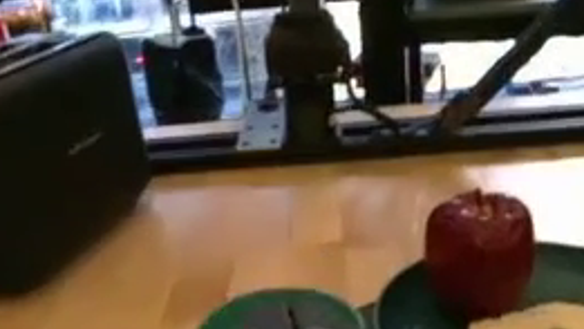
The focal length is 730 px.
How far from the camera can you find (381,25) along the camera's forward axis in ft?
4.076

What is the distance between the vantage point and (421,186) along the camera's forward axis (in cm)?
73.2

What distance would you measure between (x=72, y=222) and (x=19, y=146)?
9.6 cm

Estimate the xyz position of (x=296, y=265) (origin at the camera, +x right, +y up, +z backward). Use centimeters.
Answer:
(0.2, -8.4, -60.4)

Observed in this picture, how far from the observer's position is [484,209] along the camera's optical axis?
1.532ft

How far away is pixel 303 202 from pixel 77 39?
267 millimetres

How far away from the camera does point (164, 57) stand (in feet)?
11.556

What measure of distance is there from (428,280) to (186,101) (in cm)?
315.2

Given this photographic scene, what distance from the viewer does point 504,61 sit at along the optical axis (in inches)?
30.72

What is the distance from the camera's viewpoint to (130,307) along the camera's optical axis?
55.6cm

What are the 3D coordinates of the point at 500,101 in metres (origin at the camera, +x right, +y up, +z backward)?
(0.244, 0.073, -0.898)

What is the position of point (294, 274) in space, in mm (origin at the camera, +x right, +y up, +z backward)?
(0, -89, -589)

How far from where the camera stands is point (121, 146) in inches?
27.42

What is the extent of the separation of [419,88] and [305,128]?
52.4cm

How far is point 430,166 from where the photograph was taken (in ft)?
2.558

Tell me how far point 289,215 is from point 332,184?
0.079 metres

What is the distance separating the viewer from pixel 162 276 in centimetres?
59.9

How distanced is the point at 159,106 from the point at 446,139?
2954mm
